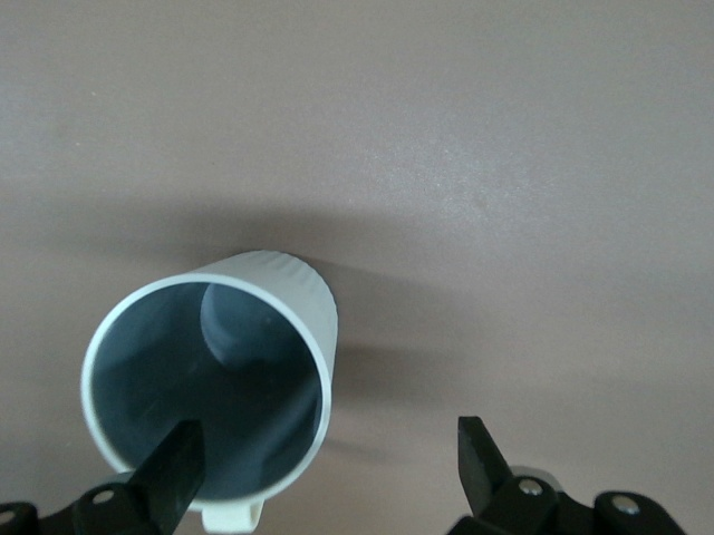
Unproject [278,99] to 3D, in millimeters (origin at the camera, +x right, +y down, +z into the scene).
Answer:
(-39, -82, 208)

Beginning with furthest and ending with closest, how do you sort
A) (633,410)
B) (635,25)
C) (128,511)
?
(633,410) → (635,25) → (128,511)

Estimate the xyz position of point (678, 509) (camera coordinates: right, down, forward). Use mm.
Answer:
(179, 135, 241)

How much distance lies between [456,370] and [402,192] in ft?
0.322

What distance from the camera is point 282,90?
0.681ft

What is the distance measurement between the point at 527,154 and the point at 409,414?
14.7cm

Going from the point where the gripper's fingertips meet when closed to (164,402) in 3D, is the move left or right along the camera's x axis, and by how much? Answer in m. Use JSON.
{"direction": "left", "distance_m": 0.069}

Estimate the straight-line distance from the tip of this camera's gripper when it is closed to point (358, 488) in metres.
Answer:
0.100

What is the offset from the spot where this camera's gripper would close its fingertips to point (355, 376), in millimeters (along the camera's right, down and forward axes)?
(8, -3, 67)

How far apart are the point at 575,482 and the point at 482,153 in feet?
0.617

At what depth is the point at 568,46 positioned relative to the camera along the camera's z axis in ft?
0.666

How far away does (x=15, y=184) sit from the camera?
0.709ft

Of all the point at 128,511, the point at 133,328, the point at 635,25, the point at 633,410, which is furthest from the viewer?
the point at 633,410

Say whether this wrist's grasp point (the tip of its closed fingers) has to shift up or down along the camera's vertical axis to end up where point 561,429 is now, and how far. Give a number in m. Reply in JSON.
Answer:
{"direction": "down", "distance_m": 0.028}

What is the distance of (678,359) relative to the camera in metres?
0.227

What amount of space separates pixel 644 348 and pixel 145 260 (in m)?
0.265

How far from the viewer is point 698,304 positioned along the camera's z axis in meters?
0.222

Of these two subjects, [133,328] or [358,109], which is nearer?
[133,328]

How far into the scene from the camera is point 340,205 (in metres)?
0.216

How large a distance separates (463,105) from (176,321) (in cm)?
17.1

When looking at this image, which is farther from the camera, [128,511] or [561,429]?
[561,429]

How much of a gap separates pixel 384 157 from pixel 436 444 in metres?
0.156

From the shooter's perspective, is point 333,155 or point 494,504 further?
point 333,155

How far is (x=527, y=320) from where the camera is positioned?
0.224m

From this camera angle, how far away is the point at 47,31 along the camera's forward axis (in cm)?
20.4

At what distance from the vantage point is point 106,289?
0.224 m

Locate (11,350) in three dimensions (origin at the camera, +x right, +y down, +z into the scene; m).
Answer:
(-0.187, 0.044, 0.230)
